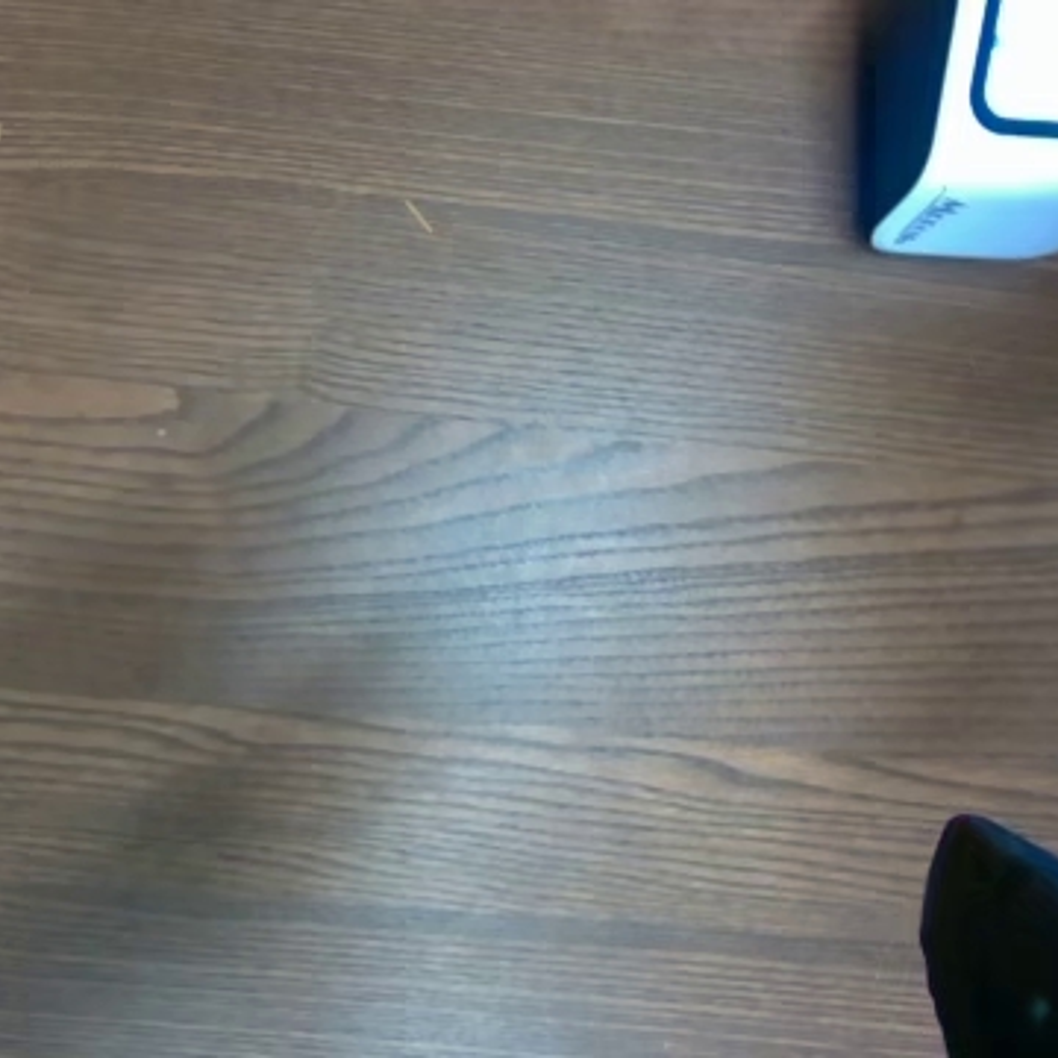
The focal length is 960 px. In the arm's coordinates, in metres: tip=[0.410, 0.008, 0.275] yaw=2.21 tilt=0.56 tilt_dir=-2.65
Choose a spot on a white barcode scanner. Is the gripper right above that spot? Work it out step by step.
White barcode scanner: pixel (1015, 101)
Where the gripper would land: (343, 689)
Gap right in the picture: about 0.240 m
Gap up in the picture: about 0.216 m
Picture right, in the arm's axes = (cos(yaw), sin(yaw)) = (cos(2.21), sin(2.21)) = (-0.597, 0.803)
Picture up, in the arm's axes = (-sin(yaw), cos(yaw)) = (-0.803, -0.597)
Move = gap right * picture right + gap up * picture up = 0.240 * (-0.597, 0.803) + 0.216 * (-0.803, -0.597) = (-0.317, 0.064) m
New position = tip + move = (0.410, 0.008) + (-0.317, 0.064) = (0.093, 0.072) m
Distance to move = sqrt((-0.317)^2 + 0.064^2) = 0.323 m
Lined up (within 0.02 m)? 0.323 >= 0.02, so no
